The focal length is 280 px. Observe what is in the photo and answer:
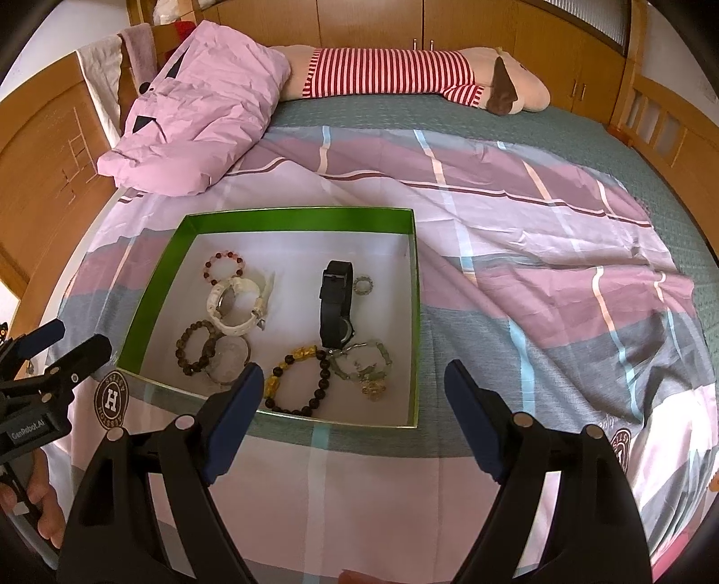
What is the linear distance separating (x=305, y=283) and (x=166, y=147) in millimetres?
430

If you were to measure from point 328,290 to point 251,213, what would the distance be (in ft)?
0.448

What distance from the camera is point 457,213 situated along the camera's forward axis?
14.39 inches

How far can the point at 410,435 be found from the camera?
215 millimetres

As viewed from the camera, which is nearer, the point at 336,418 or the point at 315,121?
the point at 336,418

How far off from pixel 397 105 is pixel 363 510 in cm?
83.0

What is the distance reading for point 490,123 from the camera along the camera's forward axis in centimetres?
57.3

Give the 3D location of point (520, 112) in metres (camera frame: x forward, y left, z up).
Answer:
(0.655, -0.545, 0.600)

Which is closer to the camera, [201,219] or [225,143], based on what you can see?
[201,219]

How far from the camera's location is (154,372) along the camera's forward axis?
0.778 feet

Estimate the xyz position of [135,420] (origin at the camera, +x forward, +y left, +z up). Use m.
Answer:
(0.217, 0.256, -0.148)

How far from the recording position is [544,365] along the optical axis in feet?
0.690

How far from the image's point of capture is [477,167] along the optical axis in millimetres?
434

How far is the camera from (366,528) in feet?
0.554

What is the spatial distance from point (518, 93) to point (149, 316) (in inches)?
38.89

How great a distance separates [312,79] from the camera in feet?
2.083

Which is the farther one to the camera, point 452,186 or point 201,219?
point 452,186

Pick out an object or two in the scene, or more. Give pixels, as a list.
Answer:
- small ring [362,285]
